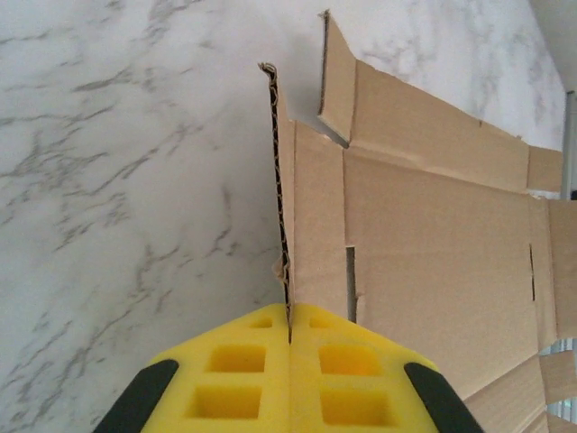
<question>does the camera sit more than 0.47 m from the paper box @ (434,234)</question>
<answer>no</answer>
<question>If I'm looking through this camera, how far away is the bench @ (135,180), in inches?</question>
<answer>4.8 in</answer>
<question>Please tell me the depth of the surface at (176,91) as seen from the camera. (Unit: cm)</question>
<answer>13.7 cm</answer>
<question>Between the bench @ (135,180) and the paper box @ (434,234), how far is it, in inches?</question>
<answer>7.5 in</answer>
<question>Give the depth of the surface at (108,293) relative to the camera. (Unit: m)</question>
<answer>0.113 m</answer>
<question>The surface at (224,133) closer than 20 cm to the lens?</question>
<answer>yes</answer>
